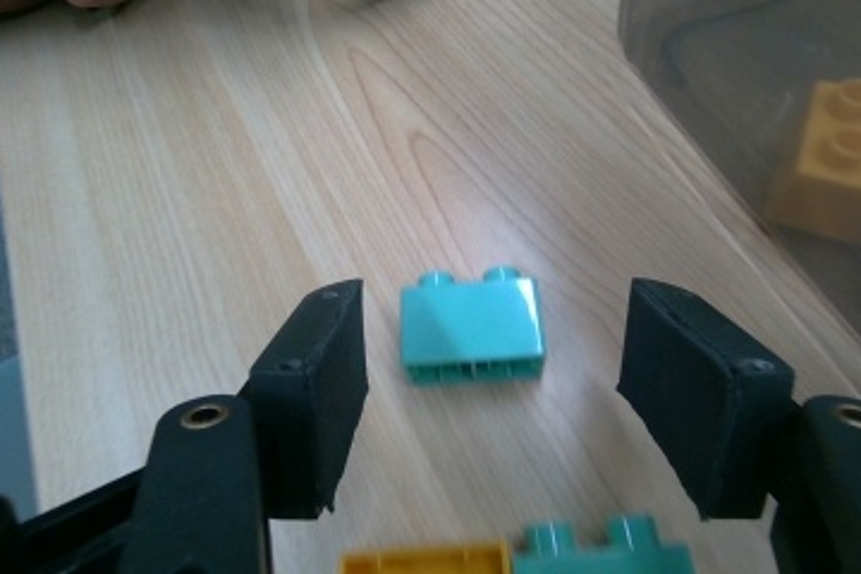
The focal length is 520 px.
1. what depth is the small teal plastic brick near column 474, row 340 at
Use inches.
4.5 in
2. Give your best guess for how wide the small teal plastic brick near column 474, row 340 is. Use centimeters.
3.1 cm
